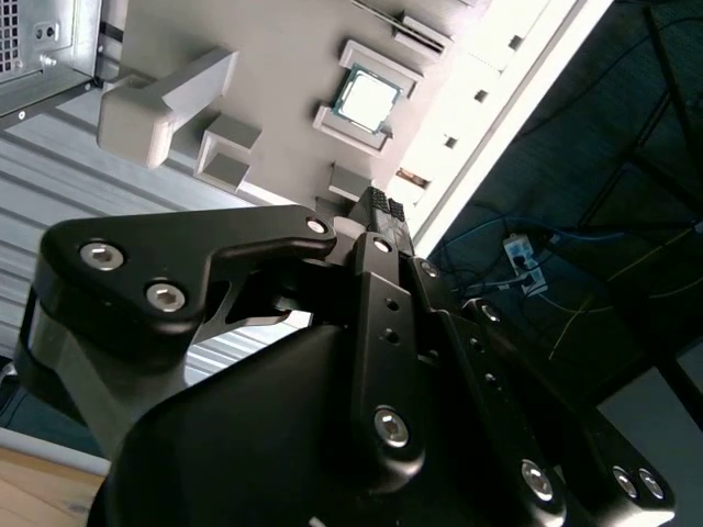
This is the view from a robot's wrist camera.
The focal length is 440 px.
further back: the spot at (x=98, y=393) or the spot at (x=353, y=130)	the spot at (x=353, y=130)
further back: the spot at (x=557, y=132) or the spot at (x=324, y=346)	the spot at (x=557, y=132)
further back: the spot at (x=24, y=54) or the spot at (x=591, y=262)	the spot at (x=591, y=262)
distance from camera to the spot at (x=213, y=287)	3.8 inches
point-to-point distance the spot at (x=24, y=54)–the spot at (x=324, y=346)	11.6 inches
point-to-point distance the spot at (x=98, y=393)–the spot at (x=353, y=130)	11.1 inches
